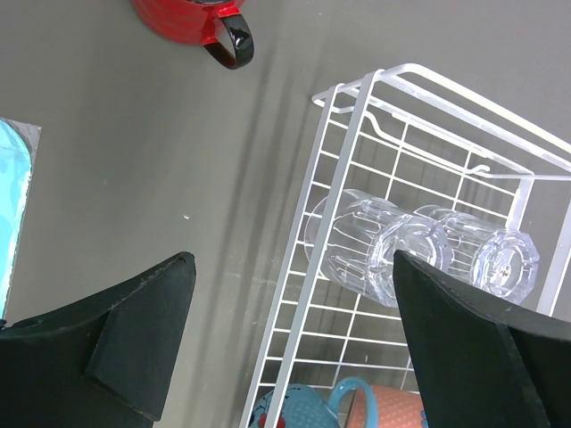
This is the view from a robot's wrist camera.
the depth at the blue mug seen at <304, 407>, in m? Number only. 0.295
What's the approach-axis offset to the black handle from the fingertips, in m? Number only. 0.156
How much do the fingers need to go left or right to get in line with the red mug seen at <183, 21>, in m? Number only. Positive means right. -0.076
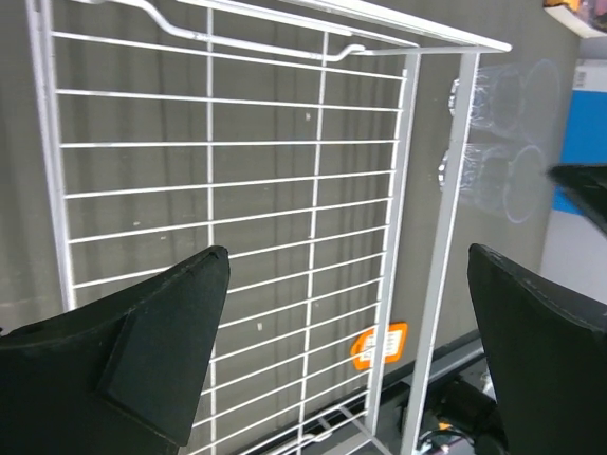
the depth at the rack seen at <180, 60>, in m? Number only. 0.272
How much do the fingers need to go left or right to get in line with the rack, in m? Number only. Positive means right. -0.111
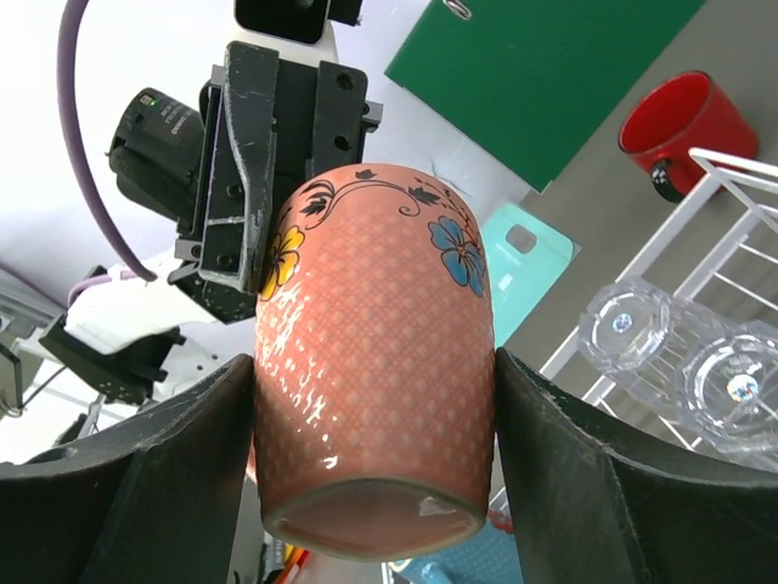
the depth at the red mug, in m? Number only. 0.398
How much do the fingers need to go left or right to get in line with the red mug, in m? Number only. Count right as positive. +0.278
